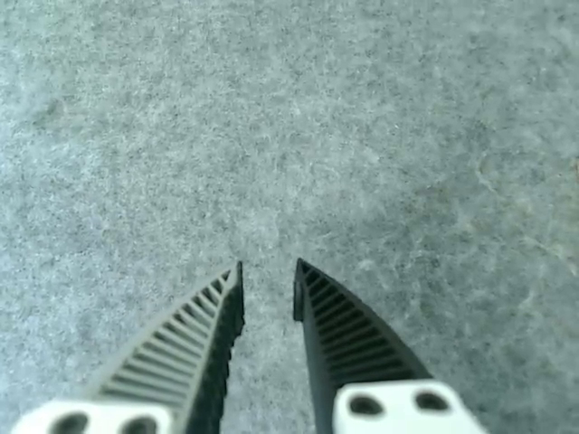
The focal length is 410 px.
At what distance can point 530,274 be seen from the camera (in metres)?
0.187

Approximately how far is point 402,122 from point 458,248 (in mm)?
67

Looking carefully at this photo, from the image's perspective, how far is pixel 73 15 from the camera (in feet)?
0.755

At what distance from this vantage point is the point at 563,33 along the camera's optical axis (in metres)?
0.207

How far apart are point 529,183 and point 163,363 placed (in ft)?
0.603

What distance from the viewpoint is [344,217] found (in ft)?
0.648

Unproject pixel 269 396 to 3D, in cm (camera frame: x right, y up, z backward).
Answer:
(-0.9, -8.0, -18.4)

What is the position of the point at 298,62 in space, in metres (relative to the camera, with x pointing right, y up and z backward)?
(0.005, 0.082, -0.215)

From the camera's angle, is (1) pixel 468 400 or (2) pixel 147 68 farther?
(2) pixel 147 68

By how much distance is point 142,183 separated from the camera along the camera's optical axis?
206 millimetres

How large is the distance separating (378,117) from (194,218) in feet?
0.344

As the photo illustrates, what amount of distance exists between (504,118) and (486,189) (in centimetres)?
3.7

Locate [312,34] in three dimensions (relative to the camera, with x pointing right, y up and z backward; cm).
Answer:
(1.3, 9.8, -21.7)

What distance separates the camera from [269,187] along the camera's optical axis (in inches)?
8.00

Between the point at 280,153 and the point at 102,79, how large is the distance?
0.105m

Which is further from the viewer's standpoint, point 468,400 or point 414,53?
point 414,53

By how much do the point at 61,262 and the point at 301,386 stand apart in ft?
0.429

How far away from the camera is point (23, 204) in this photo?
0.209 meters

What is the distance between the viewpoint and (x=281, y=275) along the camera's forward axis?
0.194 meters

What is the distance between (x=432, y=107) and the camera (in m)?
0.205
